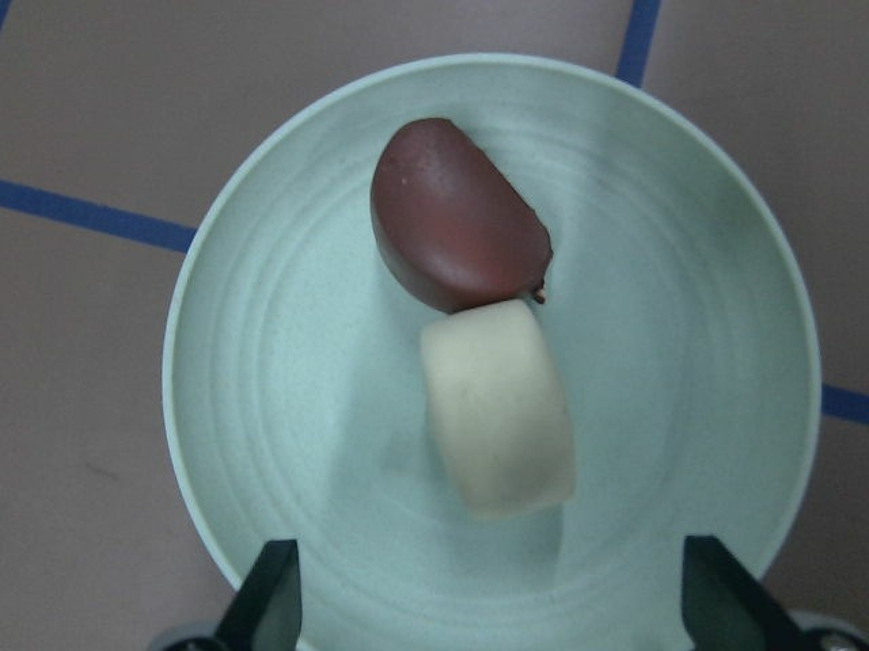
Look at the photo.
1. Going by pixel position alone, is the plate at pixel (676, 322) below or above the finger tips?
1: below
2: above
2
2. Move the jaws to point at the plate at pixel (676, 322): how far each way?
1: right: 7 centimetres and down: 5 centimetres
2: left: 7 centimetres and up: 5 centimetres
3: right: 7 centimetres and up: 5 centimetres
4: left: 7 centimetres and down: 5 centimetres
3
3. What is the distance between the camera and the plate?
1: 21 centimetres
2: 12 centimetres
1
